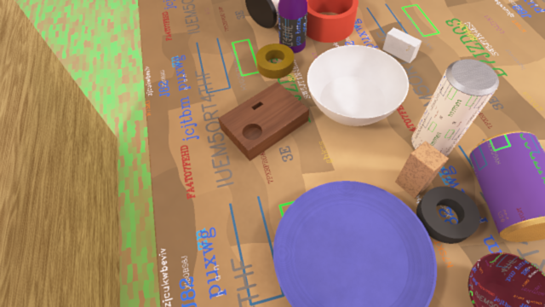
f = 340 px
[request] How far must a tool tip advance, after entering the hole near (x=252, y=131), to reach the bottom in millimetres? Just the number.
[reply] 9
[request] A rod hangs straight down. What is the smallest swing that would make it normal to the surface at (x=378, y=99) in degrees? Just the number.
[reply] 0
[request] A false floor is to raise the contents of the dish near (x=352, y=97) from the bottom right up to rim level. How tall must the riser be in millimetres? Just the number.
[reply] 44
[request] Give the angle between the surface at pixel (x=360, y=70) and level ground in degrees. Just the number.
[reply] 57
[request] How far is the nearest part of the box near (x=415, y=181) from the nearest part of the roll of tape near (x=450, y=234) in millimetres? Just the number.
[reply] 6
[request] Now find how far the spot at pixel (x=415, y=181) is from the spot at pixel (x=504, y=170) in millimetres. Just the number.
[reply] 93
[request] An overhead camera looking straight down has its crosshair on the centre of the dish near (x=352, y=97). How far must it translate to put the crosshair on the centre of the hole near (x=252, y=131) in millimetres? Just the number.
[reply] 164
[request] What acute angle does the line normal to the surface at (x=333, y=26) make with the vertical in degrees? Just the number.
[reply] 90
